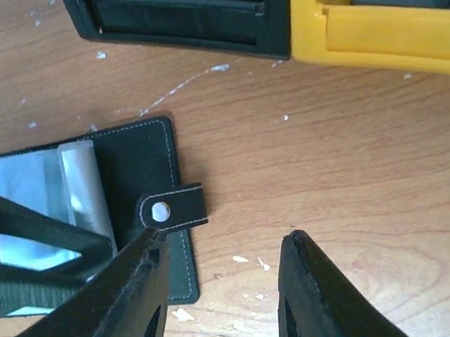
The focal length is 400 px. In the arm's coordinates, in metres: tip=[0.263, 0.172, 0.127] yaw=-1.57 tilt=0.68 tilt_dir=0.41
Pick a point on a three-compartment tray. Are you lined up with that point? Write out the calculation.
Three-compartment tray: at (172, 23)
Going straight down, the gripper lands at: (299, 203)
Error right in the image ≈ -0.054 m
Error up in the image ≈ 0.090 m
Image right, in the arm's axes = (cos(yaw), sin(yaw)) = (cos(-1.57), sin(-1.57)) = (0.001, -1.000)
Image up, in the arm's axes = (-sin(yaw), cos(yaw)) = (1.000, 0.001)
Move = error right × image right + error up × image up = -0.054 × (0.001, -1.000) + 0.090 × (1.000, 0.001) = (0.090, 0.054) m
Target = tip + move = (0.263, 0.172) + (0.090, 0.054) = (0.353, 0.226) m
Length of the move = √(0.090² + 0.054²) = 0.105 m
Lined up (within 0.02 m)? 0.105 ≥ 0.02, so no
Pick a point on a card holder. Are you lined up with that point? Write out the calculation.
Card holder: at (142, 154)
Going straight down, the gripper lands at: (299, 203)
Error right in the image ≈ -0.089 m
Error up in the image ≈ 0.026 m
Image right, in the arm's axes = (cos(yaw), sin(yaw)) = (cos(-1.57), sin(-1.57)) = (0.001, -1.000)
Image up, in the arm's axes = (-sin(yaw), cos(yaw)) = (1.000, 0.001)
Move = error right × image right + error up × image up = -0.089 × (0.001, -1.000) + 0.026 × (1.000, 0.001) = (0.026, 0.089) m
Target = tip + move = (0.263, 0.172) + (0.026, 0.089) = (0.289, 0.261) m
Length of the move = √(0.026² + 0.089²) = 0.093 m
Lined up (within 0.02 m)? 0.093 ≥ 0.02, so no
